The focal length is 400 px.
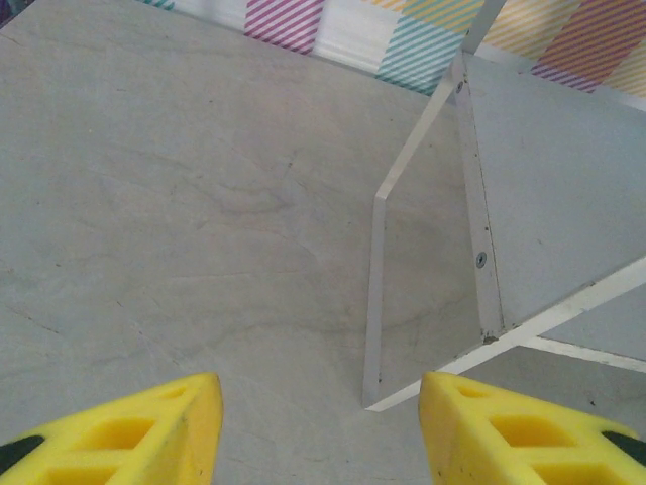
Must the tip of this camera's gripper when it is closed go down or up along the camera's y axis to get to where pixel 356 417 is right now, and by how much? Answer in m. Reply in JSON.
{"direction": "down", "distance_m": 0.088}

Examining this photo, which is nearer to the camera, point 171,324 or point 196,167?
point 171,324

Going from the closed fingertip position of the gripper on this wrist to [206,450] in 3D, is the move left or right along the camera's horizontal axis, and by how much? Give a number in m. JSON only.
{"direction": "left", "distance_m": 0.024}

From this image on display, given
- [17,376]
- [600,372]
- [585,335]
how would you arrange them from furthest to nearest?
[600,372] → [17,376] → [585,335]

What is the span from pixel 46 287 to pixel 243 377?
15.2 cm

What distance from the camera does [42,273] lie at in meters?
0.280

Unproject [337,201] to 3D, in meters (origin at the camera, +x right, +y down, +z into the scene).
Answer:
(0.020, -0.041, 0.382)

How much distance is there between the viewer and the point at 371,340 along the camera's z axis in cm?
31.5

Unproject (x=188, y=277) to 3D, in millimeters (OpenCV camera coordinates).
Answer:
(-99, 26, 305)

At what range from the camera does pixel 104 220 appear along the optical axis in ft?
1.026

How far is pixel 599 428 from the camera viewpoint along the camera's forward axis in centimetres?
6.3

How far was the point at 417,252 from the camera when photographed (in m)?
0.374

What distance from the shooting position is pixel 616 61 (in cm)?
45.8

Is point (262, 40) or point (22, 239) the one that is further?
point (262, 40)

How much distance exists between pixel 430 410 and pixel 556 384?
32.0 centimetres

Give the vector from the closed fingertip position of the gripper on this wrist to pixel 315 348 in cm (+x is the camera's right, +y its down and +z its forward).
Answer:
(-0.2, 4.4, 20.8)

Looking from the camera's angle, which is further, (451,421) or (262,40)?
(262,40)

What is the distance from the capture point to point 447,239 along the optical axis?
391 millimetres

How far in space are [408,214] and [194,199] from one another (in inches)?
8.04

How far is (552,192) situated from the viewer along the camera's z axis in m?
0.205

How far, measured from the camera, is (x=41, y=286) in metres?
0.275

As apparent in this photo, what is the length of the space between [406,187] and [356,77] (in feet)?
0.577

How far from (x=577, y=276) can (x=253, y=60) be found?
1.363 ft

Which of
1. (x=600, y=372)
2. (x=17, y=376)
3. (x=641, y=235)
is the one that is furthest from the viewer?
(x=600, y=372)

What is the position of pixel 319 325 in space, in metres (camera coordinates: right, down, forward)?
(0.002, 0.064, 0.311)

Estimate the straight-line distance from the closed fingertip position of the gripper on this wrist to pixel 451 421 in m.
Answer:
0.032

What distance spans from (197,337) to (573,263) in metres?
0.235
